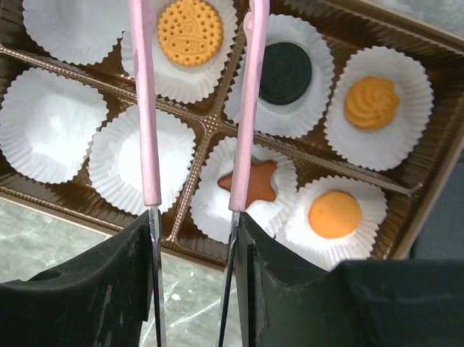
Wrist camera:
What's the distance from my viewpoint to the plain orange round seen at [333, 213]? A rough figure will do. -> 27cm.
Quick check: how far is the black round seen at [284, 62] from the orange swirl seen at [371, 102]? A rough figure will do. -> That's roughly 7cm.
How far from the dotted orange round seen at [190, 31] is the brown star seen at [262, 182]? A rough figure will do. -> The distance is about 13cm.
How far is the black round seen at [284, 62] from me, looking through this camera? A rough figure will do. -> The depth is 24cm.
Hey, how wide's the orange swirl? A rough figure will do. -> roughly 4cm
What's the minimum gripper opening that fits around the plain orange round seen at [333, 213]? A rough figure will do. -> 4cm, roughly.
